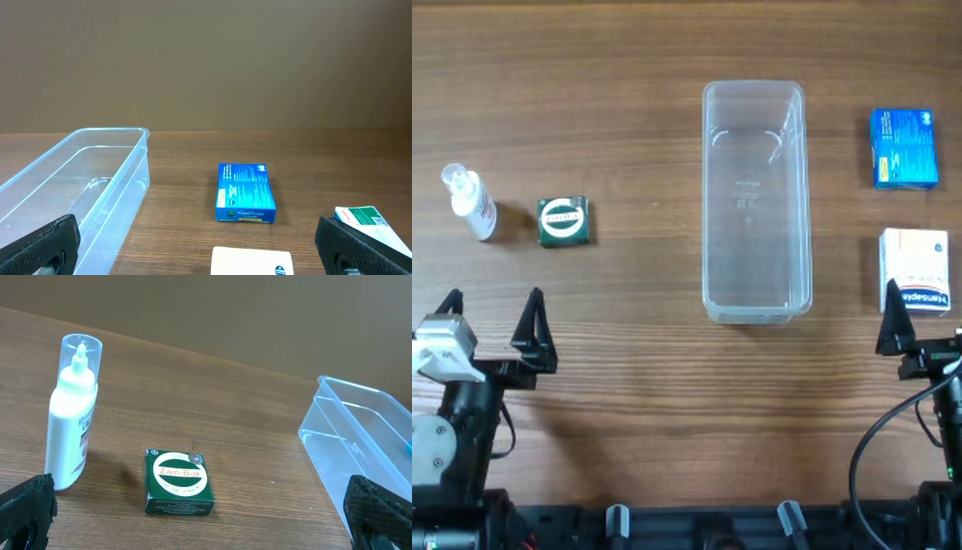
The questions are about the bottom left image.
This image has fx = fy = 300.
Input: Can you estimate how wide the small green box near <179, 481> actually is? Roughly is fine.
Output: 6 cm.
Input: Give the depth of the small green box near <179, 481> relative to the camera. Roughly is fine.
Output: 29 cm.
